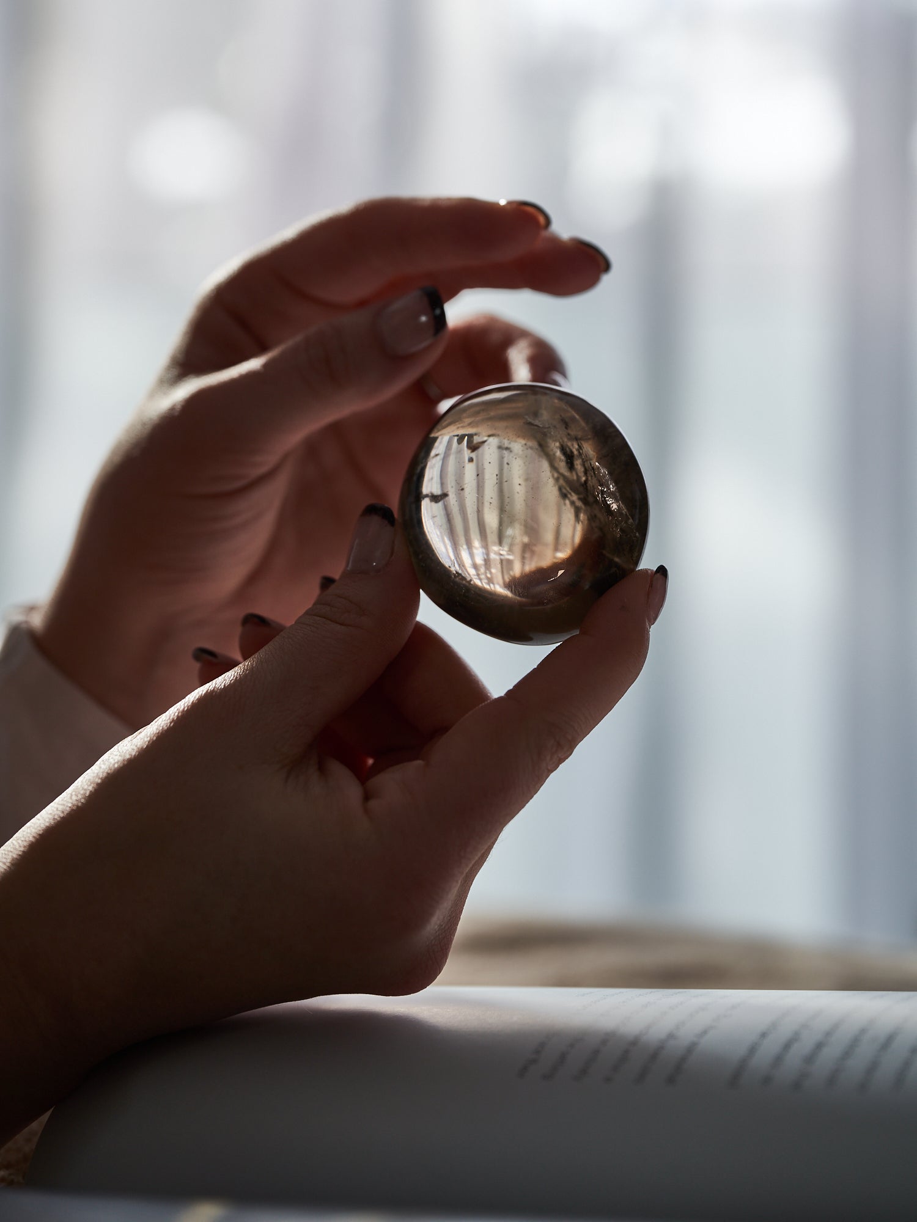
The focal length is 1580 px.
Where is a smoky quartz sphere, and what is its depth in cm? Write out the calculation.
Pixel: (522, 509)
Edges: (507, 639), (537, 382)
Apparent size = √((537 − 507)² + (639 − 382)²) = 259 px
True size ≈ 5.7 cm
Depth = focal length × true size / apparent size = 1580 × 5.7 / 259 = 34.8 cm
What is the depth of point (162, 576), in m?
0.478
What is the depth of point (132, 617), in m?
0.487
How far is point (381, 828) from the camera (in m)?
0.315
